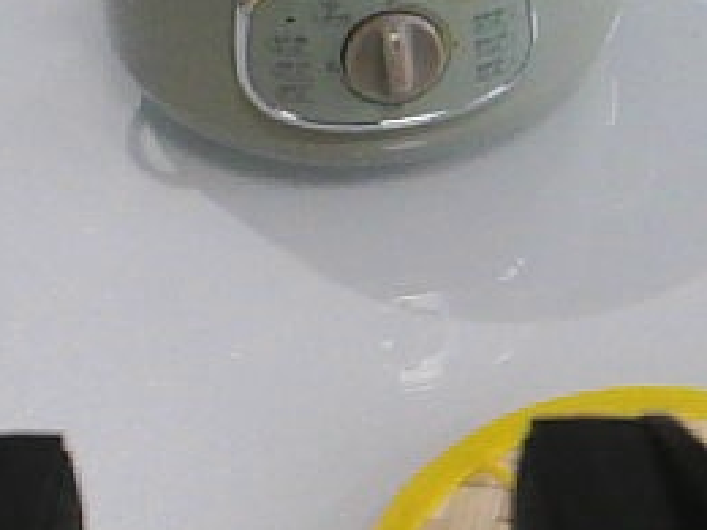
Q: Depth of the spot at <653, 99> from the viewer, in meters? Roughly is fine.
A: around 0.62 meters
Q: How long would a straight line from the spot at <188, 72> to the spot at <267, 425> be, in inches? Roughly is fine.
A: around 6 inches
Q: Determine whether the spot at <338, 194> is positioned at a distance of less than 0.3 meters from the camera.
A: no
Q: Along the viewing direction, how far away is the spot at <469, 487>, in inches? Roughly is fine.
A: around 18 inches
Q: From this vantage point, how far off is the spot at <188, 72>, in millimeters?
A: around 551 millimeters
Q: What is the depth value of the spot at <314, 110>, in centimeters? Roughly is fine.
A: around 53 centimeters
